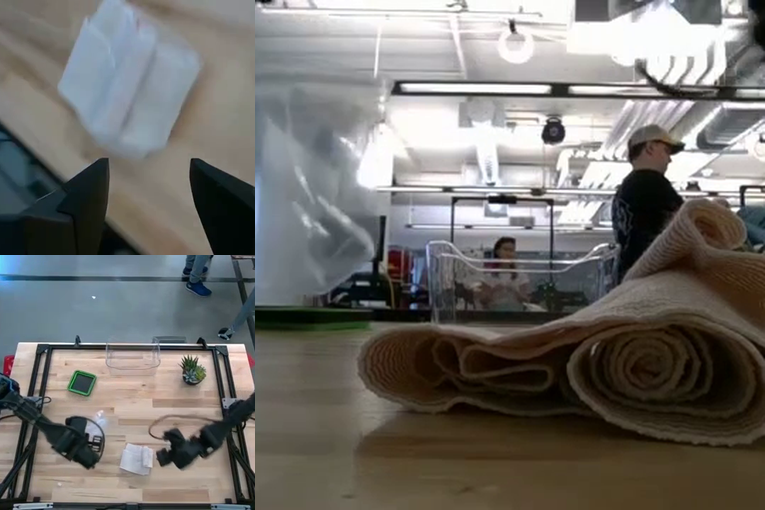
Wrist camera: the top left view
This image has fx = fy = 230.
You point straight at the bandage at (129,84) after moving 0.4 in left and 1.1 in up.
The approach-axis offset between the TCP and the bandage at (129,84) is 2.8 in.
